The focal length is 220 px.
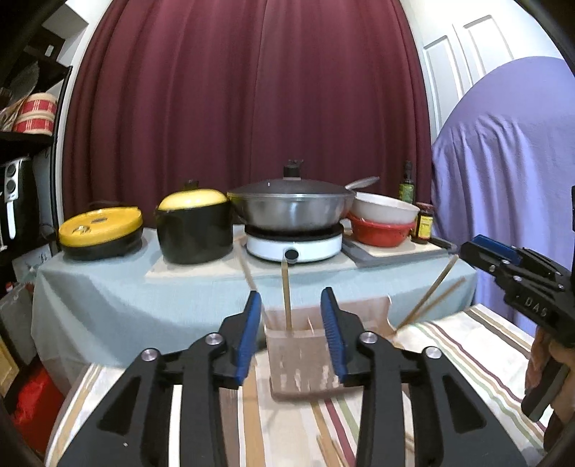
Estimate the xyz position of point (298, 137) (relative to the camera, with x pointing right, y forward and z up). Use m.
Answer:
(0.036, 0.836, 0.427)

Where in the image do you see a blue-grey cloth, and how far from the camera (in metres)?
(108, 287), 0.357 metres

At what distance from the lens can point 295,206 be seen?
43.5 centimetres

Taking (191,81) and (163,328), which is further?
(191,81)

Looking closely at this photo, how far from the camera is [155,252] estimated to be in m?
0.572

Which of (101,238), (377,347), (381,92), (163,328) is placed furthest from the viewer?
(381,92)

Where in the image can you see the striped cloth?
(467, 345)

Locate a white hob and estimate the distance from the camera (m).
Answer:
(293, 244), 0.466 m

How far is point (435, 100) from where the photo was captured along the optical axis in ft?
2.528

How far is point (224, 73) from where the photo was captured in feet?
2.302

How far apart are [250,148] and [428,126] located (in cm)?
79.6

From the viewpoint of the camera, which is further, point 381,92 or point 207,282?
point 381,92

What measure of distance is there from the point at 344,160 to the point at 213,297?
0.783 m

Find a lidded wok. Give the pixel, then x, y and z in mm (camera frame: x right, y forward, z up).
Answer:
(293, 208), at (7, 439, 65)

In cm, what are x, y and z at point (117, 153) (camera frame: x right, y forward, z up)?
(-76.4, 69.2, 39.1)

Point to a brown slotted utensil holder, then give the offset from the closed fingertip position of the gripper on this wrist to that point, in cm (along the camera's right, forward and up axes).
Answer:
[302,363], offset (1.6, 12.0, -12.1)

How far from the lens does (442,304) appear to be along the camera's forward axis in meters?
0.497

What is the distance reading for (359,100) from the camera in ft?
2.701

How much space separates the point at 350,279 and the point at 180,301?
0.374 meters

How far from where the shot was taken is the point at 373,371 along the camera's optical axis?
6.1 centimetres

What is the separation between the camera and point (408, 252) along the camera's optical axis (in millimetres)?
558

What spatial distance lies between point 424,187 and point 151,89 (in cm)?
126.4
